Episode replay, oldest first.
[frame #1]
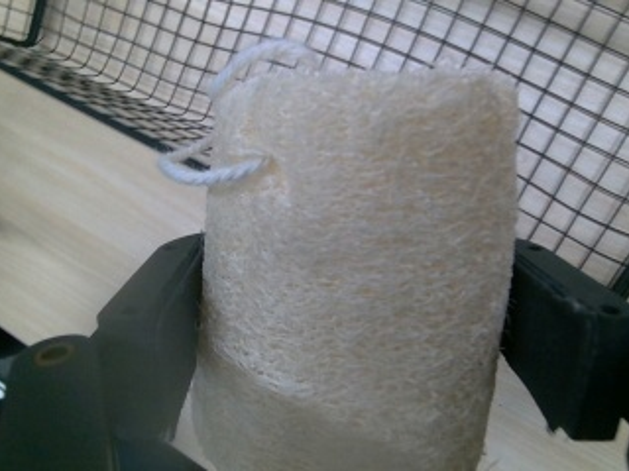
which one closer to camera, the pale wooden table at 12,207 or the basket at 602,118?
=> The basket is nearer.
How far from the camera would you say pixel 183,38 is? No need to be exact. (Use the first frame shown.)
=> Roughly 24 cm.
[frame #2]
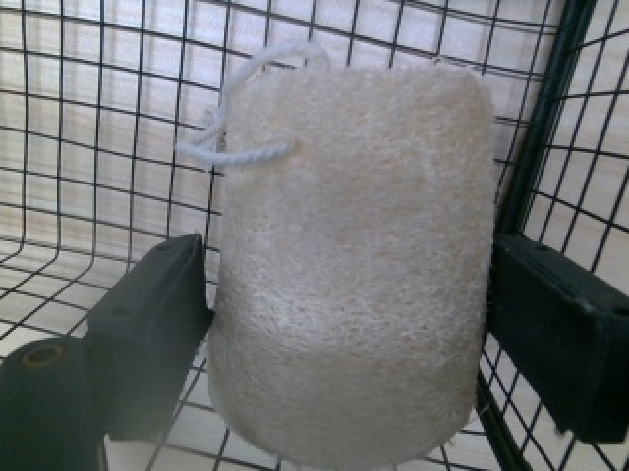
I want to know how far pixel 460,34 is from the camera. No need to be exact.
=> About 12 cm from the camera.
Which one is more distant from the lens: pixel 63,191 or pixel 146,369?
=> Pixel 63,191 is the more distant one.
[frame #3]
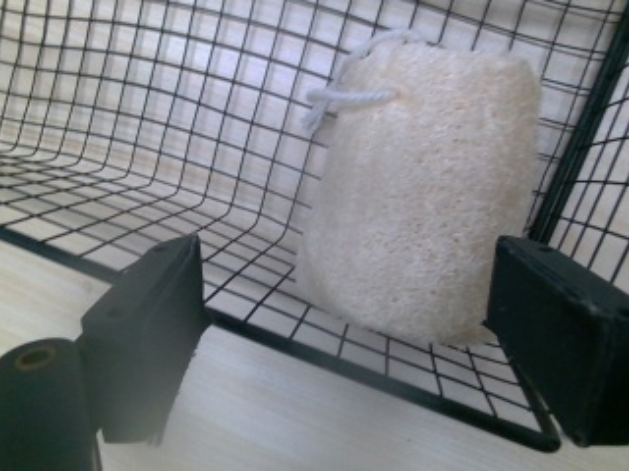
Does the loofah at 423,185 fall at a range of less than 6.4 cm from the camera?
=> No.
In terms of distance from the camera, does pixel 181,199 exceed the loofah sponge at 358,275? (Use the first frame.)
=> Yes.
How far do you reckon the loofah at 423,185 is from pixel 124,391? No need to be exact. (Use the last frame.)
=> It comes to 8 cm.
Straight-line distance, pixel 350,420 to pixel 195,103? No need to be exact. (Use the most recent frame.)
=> Somewhere around 16 cm.
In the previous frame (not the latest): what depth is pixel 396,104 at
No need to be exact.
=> Depth: 6 cm.
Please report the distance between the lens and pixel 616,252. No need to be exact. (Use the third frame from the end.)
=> About 19 cm from the camera.
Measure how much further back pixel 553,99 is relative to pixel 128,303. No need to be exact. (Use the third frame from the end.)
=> Something like 12 cm.
